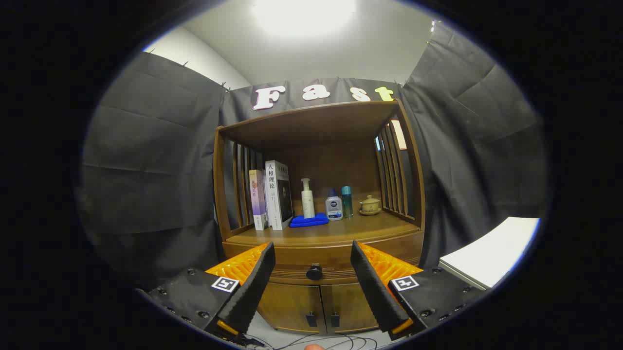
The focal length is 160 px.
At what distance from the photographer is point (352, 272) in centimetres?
30.8

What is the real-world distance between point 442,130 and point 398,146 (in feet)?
3.193

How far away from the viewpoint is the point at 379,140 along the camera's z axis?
0.585m

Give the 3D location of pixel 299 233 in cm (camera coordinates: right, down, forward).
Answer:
(-4.4, 17.2, 43.5)

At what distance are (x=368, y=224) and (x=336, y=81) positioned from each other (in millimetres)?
1378

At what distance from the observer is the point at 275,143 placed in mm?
622

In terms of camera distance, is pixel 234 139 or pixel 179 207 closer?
pixel 234 139

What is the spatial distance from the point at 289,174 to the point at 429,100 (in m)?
1.431

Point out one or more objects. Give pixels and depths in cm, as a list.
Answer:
- countertop (360, 228): 42.1 cm
- drawer (297, 260): 33.2 cm
- folded blue cloth (309, 220): 52.5 cm
- small blue-capped bottle (334, 208): 57.6 cm
- white pump bottle (307, 198): 60.5 cm

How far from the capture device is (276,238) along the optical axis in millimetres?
397

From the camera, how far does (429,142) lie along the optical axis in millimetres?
968

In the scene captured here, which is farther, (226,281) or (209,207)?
(209,207)

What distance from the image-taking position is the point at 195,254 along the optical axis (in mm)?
616

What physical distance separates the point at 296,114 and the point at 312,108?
0.052 m

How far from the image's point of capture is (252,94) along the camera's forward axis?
1.156 metres

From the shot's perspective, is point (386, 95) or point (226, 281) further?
point (386, 95)

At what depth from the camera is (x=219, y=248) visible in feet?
2.581

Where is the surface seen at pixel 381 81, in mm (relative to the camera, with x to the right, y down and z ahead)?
(683, -1159, 1202)
